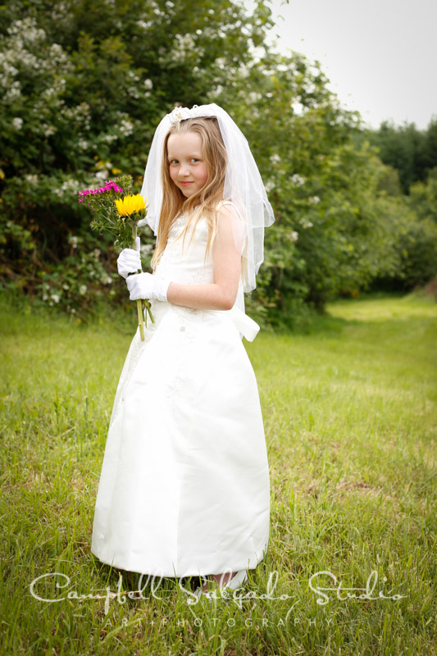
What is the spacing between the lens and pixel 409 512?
8.59ft

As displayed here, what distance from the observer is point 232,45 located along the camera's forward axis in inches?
261

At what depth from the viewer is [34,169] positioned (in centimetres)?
620

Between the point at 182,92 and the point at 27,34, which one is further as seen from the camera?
the point at 182,92

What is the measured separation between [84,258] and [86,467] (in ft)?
12.8

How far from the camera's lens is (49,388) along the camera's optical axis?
374 centimetres

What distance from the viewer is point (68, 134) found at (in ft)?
20.3

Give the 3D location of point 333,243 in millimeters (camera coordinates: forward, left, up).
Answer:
(10430, -2364, 1731)

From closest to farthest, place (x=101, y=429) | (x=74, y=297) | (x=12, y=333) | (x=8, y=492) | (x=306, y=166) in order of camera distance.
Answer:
(x=8, y=492)
(x=101, y=429)
(x=12, y=333)
(x=74, y=297)
(x=306, y=166)

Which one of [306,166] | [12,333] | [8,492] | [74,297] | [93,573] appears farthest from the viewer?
[306,166]

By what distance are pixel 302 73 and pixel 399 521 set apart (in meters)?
8.65

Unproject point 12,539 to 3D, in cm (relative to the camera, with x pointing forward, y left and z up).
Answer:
(209, 85, -87)

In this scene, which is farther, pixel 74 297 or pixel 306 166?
pixel 306 166

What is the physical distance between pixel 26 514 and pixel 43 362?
2319mm

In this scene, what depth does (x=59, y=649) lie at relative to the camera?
5.20 ft

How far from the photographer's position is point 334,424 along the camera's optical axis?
3801 mm

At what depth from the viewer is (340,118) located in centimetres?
1029

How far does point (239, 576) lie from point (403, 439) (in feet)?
7.31

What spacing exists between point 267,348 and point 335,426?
9.96 ft

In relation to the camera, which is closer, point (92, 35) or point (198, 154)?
point (198, 154)

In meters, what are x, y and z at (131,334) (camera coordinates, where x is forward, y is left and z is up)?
(6.19, 1.06, -0.08)

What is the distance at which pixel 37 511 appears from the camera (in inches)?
90.0

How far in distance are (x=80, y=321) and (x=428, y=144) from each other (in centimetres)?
4076
